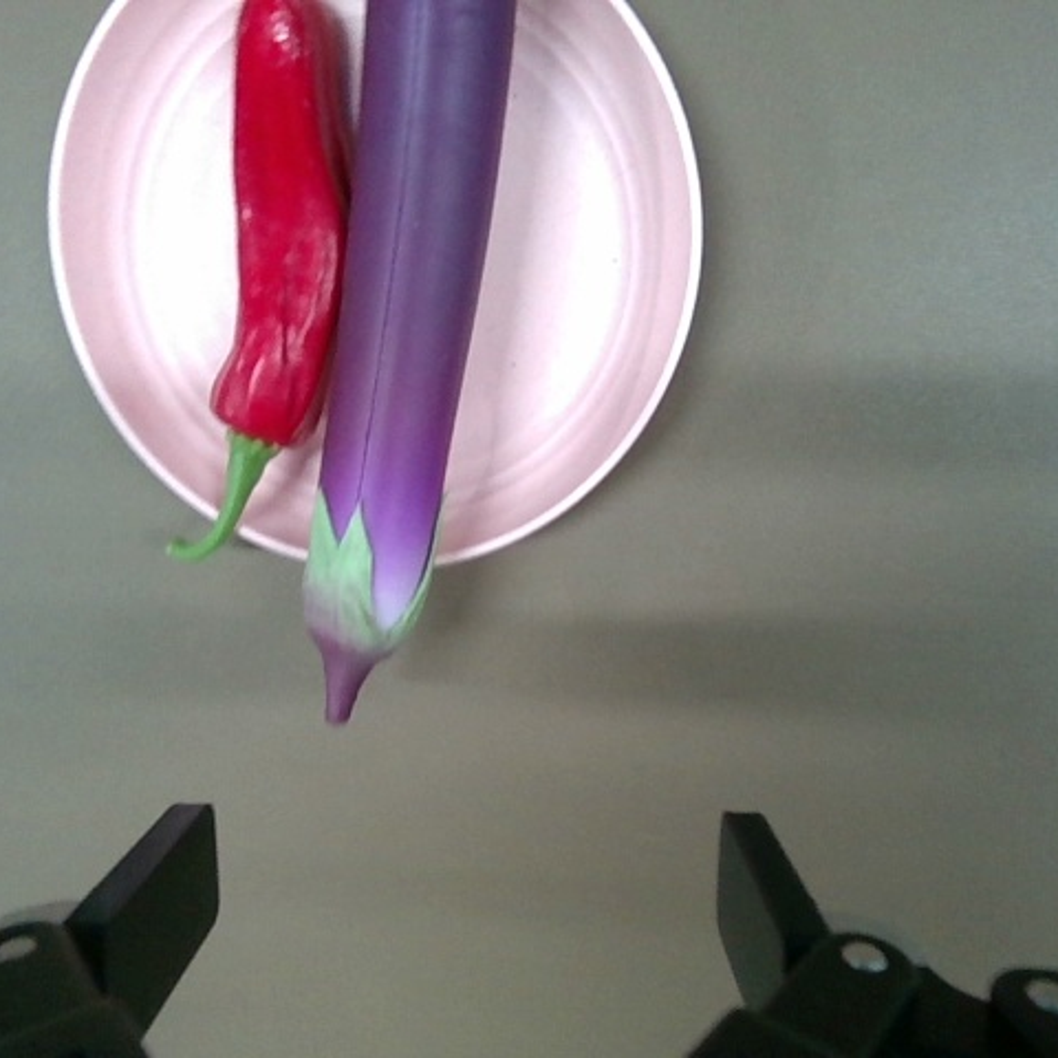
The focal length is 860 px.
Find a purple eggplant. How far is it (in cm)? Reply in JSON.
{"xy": [435, 87], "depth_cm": 21.3}
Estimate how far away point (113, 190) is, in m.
0.267
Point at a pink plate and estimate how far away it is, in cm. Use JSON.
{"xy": [596, 236], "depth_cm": 26.9}
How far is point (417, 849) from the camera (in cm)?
33.2
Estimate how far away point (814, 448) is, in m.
0.284
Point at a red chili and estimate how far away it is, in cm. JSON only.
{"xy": [287, 126], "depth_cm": 23.6}
